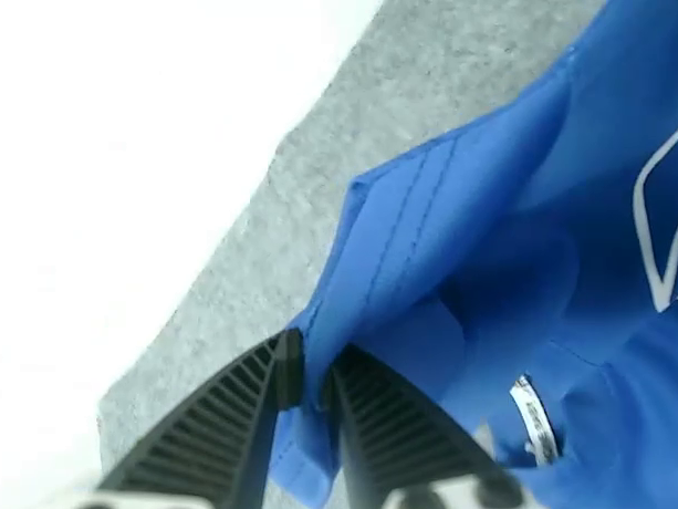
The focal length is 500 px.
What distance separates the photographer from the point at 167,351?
0.464m

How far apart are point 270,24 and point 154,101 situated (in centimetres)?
8.9

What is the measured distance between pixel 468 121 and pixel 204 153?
0.629ft

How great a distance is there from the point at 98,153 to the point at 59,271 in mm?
110

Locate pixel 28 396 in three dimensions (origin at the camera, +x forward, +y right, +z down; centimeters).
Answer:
(46.6, -29.1, 13.3)

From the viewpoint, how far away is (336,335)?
124 mm

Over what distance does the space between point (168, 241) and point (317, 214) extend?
0.139 metres

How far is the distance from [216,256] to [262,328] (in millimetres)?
94

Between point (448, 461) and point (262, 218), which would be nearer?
point (448, 461)

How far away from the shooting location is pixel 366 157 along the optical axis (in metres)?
0.327

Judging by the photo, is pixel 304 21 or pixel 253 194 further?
pixel 253 194

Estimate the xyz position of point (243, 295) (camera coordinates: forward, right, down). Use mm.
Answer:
(396, -76, 33)

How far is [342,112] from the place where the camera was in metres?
0.350

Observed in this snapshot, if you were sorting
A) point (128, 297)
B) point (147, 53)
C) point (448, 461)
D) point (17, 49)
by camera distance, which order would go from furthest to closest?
point (128, 297) > point (147, 53) > point (17, 49) > point (448, 461)

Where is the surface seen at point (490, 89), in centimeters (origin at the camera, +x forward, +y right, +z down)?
(27.2, 8.2, -8.9)

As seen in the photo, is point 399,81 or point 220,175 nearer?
point 399,81

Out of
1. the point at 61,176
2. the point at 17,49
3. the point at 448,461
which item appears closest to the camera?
the point at 448,461

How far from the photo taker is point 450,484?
78mm

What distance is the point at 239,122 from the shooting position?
360mm

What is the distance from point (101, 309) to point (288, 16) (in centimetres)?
28.4

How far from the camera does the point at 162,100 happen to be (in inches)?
12.83

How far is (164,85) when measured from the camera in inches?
12.61

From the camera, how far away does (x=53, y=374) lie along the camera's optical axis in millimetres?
460
